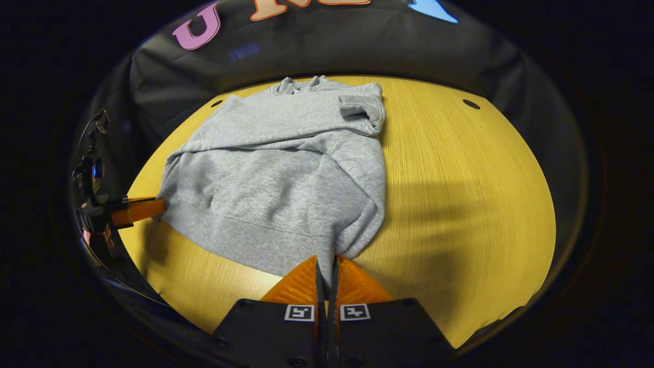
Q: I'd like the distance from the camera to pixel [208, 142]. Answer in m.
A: approx. 0.252 m
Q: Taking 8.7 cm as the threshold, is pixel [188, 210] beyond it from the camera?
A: yes
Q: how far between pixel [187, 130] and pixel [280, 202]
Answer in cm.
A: approx. 50.7 cm
